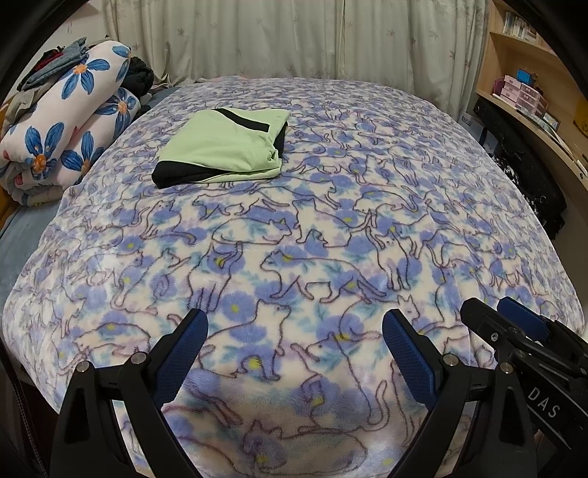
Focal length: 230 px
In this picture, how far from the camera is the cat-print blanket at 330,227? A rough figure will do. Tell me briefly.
The range from the camera to the cat-print blanket at 330,227 is 34 cm.
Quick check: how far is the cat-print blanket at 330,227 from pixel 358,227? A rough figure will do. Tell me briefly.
The distance of the cat-print blanket at 330,227 from pixel 358,227 is about 4 cm.
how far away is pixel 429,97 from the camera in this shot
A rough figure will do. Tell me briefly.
Along the camera's viewing axis, pixel 429,97 is 96 cm out.
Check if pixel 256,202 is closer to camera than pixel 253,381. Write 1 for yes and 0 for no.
0
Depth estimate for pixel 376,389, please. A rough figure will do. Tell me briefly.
The distance from the camera to pixel 376,389 is 18 cm.
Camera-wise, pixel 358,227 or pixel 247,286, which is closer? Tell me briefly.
Of pixel 358,227 and pixel 247,286, the one in front from the camera's view is pixel 247,286.
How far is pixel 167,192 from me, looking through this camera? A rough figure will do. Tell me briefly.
Pixel 167,192 is at a depth of 39 cm.
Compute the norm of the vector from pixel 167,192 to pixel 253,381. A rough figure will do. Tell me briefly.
The estimated distance from pixel 253,381 to pixel 167,192 is 37 cm.
